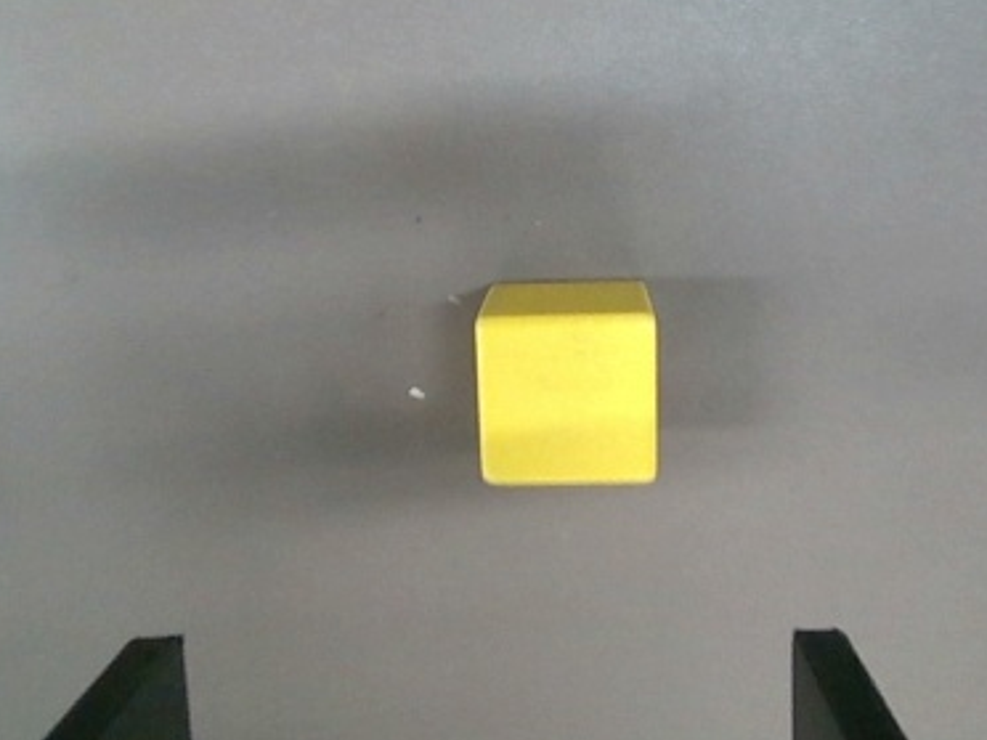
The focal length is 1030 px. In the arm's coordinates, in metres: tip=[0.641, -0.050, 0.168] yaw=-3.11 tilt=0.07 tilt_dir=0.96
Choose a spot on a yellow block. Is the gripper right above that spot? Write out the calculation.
Yellow block: at (569, 383)
Where the gripper would land: (534, 413)
Error right in the image ≈ 0.009 m
Error up in the image ≈ 0.009 m
Image right, in the arm's axes = (cos(yaw), sin(yaw)) = (cos(-3.11), sin(-3.11)) = (-1.000, -0.032)
Image up, in the arm's axes = (-sin(yaw), cos(yaw)) = (0.032, -1.000)
Move = error right × image right + error up × image up = 0.009 × (-1.000, -0.032) + 0.009 × (0.032, -1.000) = (-0.009, -0.009) m
New position = tip + move = (0.641, -0.050) + (-0.009, -0.009) = (0.632, -0.059) m
Length of the move = √((-0.009)² + (-0.009)²) = 0.013 m
Lined up (within 0.02 m)? 0.013 < 0.02, so yes
